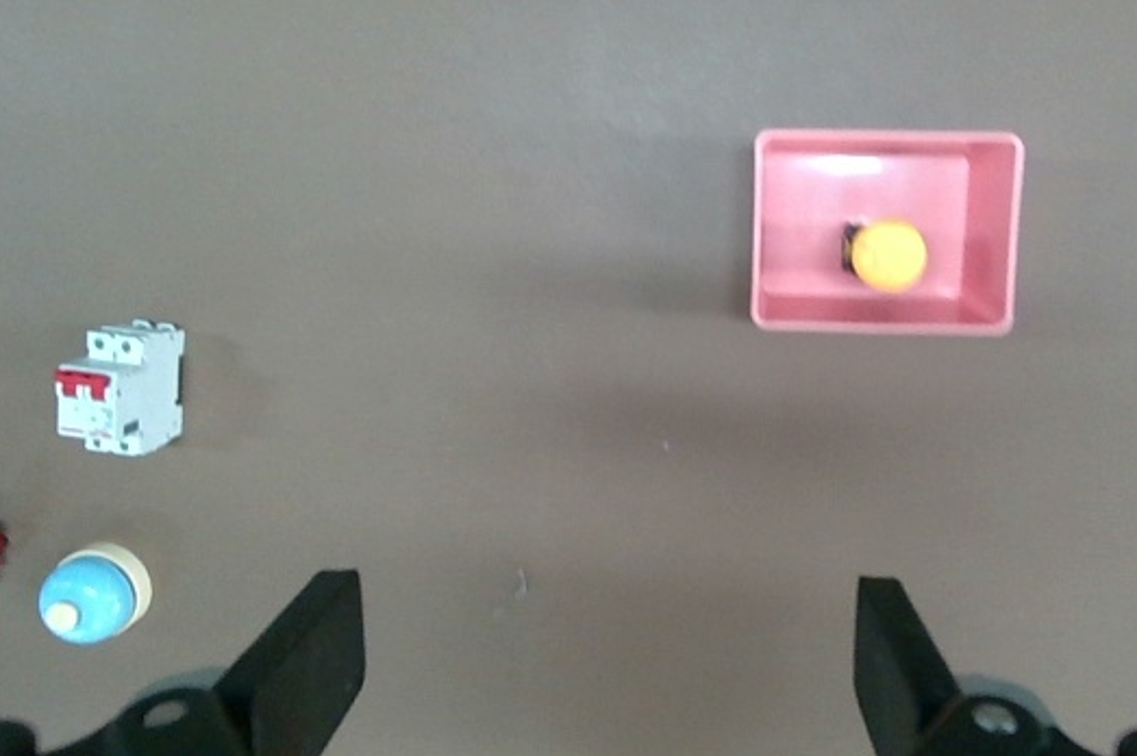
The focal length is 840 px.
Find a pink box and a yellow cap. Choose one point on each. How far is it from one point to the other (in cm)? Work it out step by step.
Pink box: pixel (825, 181), depth ≈ 52.9 cm
Yellow cap: pixel (888, 255), depth ≈ 44.8 cm
Difference in the image plane ≈ 5.4 cm
Depth difference = 52.9 − 44.8 = 8.1 cm
Straight-line distance = √(difference in the image plane² + depth difference²) = √(5.4² + 8.1²) = 9.7 cm
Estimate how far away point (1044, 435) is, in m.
0.544
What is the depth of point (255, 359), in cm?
56.1
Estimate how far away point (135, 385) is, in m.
0.517
